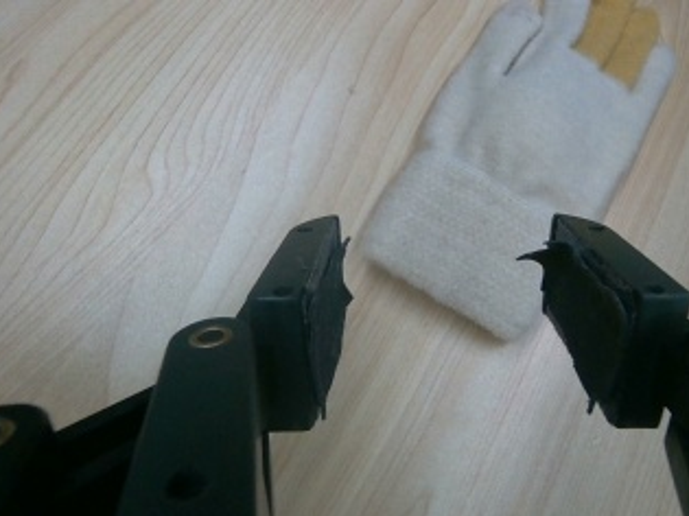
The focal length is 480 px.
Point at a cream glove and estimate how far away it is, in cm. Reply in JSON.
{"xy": [534, 127], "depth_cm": 19.5}
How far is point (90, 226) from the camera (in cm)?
18.1
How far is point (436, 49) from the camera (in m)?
0.23
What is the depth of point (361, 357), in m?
0.18
